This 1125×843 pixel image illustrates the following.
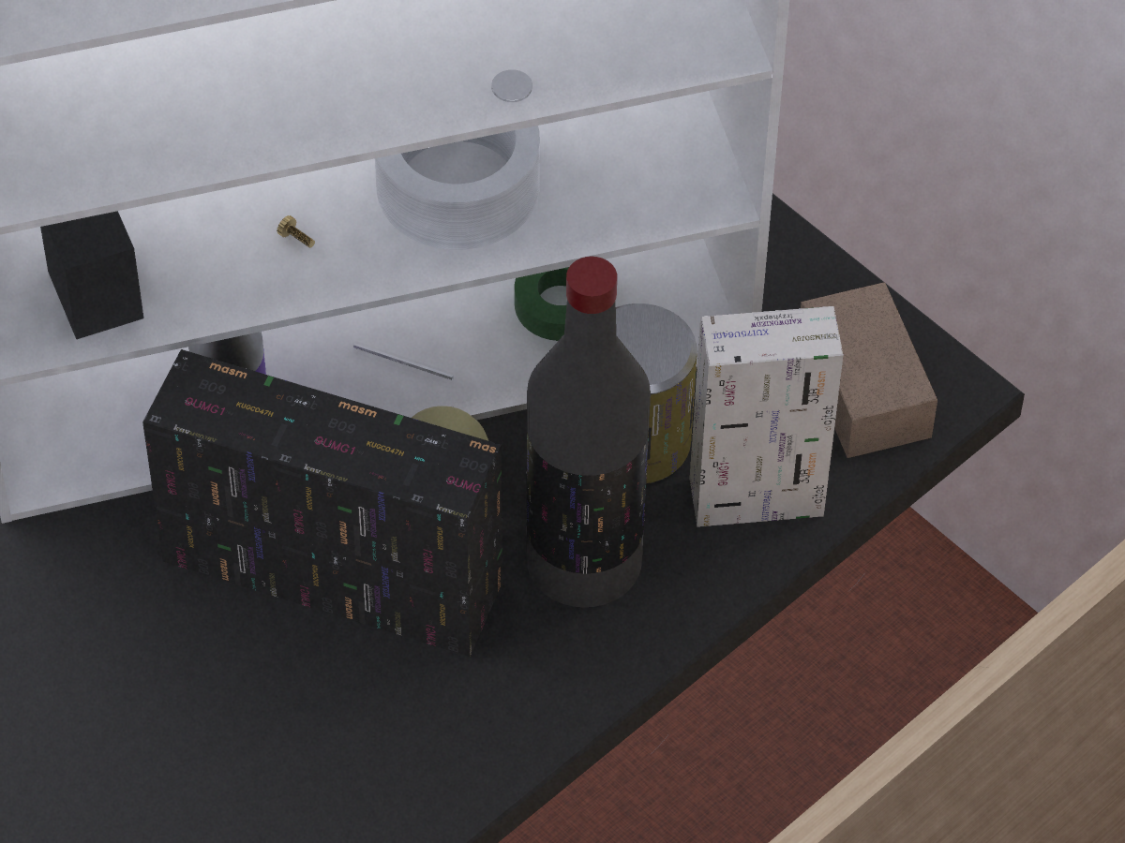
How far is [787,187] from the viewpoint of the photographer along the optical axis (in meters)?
3.20

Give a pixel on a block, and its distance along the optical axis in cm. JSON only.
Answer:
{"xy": [94, 273], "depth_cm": 223.6}

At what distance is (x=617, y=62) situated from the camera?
2.23m

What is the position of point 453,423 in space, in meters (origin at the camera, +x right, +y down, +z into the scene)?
(-0.071, 0.002, 2.356)

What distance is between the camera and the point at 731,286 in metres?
2.46

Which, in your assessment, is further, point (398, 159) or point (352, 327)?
point (352, 327)

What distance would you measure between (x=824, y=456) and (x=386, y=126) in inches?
14.58

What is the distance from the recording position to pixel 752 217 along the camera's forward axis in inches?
92.26

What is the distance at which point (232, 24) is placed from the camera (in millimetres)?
2241

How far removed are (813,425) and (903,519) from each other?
1067mm

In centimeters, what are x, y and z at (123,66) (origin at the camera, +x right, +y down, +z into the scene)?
(-27.0, -21.9, 222.0)

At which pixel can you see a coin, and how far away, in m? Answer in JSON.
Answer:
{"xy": [512, 85], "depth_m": 2.211}

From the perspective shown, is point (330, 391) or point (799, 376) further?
point (330, 391)

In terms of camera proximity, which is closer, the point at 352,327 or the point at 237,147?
the point at 237,147

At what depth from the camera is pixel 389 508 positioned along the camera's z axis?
2.22 meters

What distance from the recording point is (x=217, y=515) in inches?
90.36

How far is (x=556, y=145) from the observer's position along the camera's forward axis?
2378 mm

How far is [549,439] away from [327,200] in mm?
253

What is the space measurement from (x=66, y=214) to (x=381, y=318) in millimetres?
370
